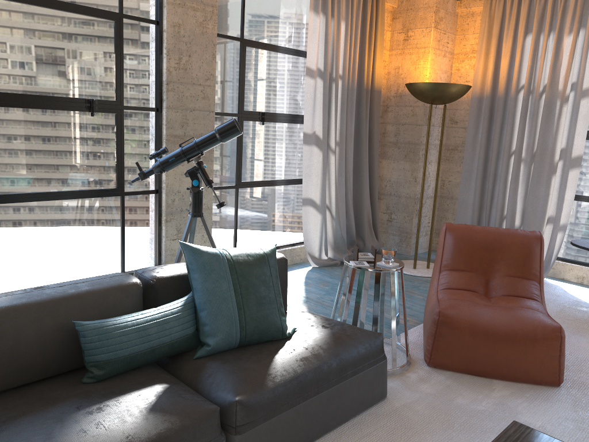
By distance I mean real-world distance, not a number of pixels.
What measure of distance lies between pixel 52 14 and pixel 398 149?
146 inches

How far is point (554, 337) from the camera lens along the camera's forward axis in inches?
112

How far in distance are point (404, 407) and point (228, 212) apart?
2.47m

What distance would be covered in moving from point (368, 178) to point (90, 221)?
2.96 meters

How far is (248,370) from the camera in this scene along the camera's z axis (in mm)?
2088

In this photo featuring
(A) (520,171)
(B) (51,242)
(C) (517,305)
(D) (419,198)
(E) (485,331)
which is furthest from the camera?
(D) (419,198)

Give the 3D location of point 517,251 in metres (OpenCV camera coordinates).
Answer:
(1.48, 0.20, 3.39)

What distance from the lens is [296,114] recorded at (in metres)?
4.92

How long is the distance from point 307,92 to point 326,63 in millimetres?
343

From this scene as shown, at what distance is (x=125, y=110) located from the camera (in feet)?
12.1

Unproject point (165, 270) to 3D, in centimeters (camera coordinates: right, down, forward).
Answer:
(-60, 23, 238)

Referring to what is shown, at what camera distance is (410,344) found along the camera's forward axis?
132 inches

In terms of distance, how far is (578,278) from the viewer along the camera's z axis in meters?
5.04

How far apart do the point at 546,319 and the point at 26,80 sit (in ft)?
11.3

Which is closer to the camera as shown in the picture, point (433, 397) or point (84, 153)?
point (433, 397)

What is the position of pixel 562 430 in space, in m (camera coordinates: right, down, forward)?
(1.28, 1.00, 2.44)

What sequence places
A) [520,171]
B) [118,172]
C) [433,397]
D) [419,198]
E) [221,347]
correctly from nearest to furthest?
[221,347], [433,397], [118,172], [520,171], [419,198]

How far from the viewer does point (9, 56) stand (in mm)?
3098

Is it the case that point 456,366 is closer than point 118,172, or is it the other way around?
point 456,366

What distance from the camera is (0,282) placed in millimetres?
3278

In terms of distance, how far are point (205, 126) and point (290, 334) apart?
7.38 feet

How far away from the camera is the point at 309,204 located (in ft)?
16.4

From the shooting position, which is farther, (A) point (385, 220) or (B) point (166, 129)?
(A) point (385, 220)
